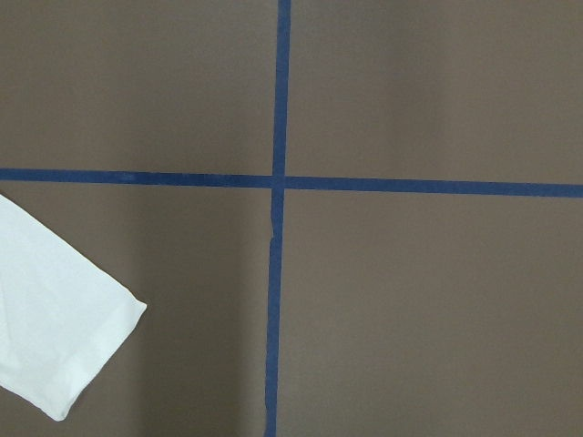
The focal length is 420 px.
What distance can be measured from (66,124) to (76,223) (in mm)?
80

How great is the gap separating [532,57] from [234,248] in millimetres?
273

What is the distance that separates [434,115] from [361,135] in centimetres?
5.8

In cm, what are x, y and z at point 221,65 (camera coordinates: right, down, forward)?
(-5.5, -11.9, 32.9)

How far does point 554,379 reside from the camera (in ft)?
1.090

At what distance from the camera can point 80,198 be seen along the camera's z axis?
339 mm

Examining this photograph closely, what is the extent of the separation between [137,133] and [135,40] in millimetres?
72

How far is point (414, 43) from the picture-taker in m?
0.323

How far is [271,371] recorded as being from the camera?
13.39 inches

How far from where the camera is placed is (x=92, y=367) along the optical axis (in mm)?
345

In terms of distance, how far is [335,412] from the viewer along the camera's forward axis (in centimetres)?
34.0

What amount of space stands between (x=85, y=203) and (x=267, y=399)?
21.6cm

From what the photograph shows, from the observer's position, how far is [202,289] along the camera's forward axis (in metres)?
0.339

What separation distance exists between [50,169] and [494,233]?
0.355 m

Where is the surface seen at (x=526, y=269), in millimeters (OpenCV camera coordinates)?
(182, 41, 329)

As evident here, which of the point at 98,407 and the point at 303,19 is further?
the point at 98,407

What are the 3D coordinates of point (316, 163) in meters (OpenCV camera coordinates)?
(0.019, -0.042, 0.331)

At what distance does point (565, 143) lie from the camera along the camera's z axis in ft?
1.059

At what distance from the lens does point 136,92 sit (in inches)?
13.09
